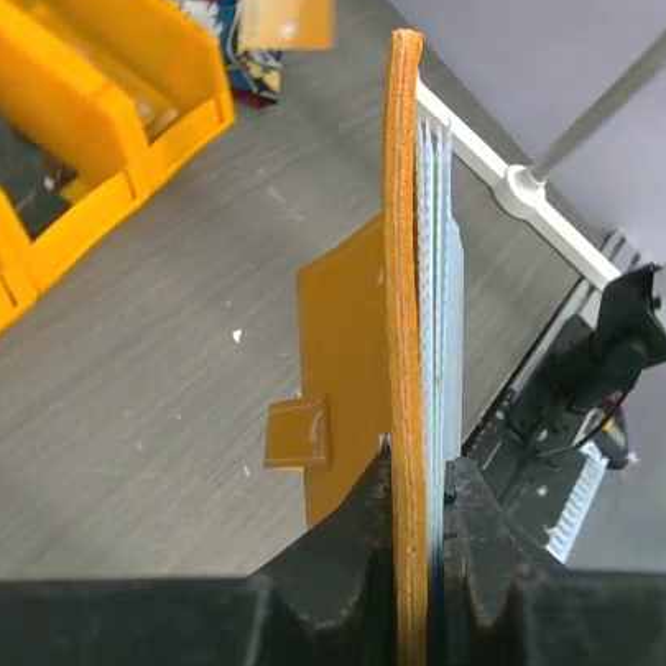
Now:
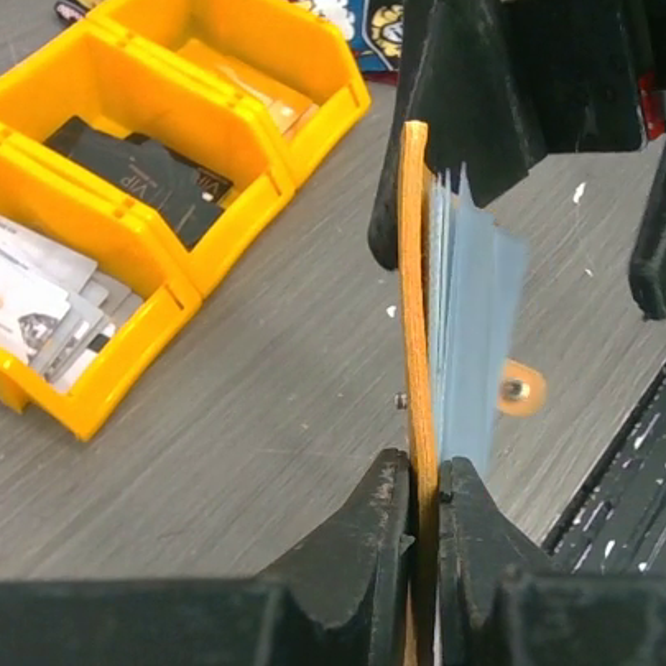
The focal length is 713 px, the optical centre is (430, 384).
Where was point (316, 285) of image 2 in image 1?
[160, 297]
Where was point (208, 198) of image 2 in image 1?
[49, 185]
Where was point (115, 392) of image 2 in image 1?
out of view
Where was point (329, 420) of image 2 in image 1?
[166, 442]
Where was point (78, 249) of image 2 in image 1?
out of view
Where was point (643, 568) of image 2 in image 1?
hidden
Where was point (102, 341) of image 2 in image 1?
out of view
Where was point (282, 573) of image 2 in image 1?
on the gripper
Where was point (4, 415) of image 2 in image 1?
out of view
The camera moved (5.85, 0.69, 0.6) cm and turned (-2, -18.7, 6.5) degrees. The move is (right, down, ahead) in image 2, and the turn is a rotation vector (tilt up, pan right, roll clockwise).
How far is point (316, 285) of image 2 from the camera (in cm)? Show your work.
In image 1: (160, 297)
Lens distortion: small
Corrected for the turn = (160, 297) rotated by (2, 18.7, -6.5) degrees = (395, 295)
Shift in x = 395 - 316 = 79 px
Pixels from centre = 395 - 430 = -35 px
Depth = (focal length · move right - pixels from centre · move ahead) / shift = (713 · 5.85 - (-35) · 0.6) / 79 = (4171.05 - (-21)) / 79 = 4192.05 / 79 = 53.1 cm
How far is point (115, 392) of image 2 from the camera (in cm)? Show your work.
In image 1: out of view, so can't triangulate
Estimated depth ≈ 42.6 cm
